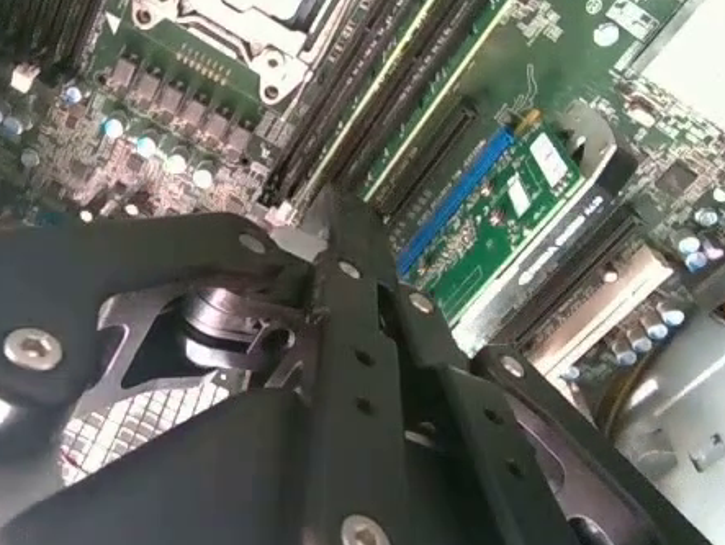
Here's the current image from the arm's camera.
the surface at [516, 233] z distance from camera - 212 millimetres.
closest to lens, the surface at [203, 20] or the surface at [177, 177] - The surface at [203, 20].
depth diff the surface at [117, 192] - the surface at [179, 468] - 206 millimetres.
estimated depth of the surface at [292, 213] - 264 millimetres.
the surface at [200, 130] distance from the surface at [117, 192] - 51 millimetres.
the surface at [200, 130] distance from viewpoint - 260 millimetres.
